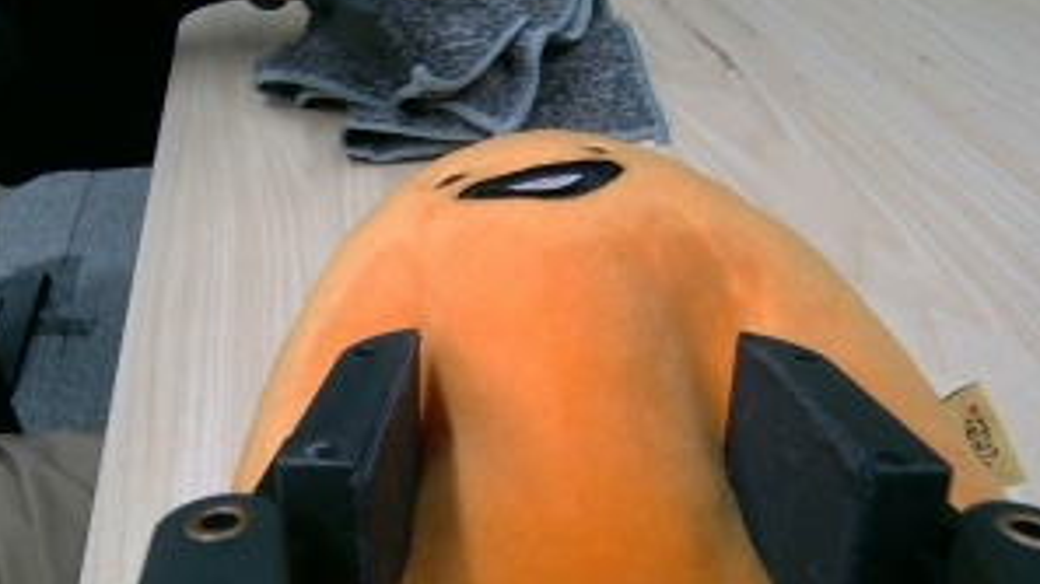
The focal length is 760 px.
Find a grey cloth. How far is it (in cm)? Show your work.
Location: (509, 61)
Edges: (257, 72), (642, 65)
Size in pixels = sqrt((642 - 257)^2 + (72 - 65)^2) = 385 px
Real size ≈ 17.5 cm
Distance from the camera = focal length * real size / size in pixels = 760 * 17.5 / 385 = 34.5 cm
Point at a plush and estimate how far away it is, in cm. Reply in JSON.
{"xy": [579, 271], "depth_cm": 11.0}
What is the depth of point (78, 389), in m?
1.17
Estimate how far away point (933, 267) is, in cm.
24.3
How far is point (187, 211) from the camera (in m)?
0.30
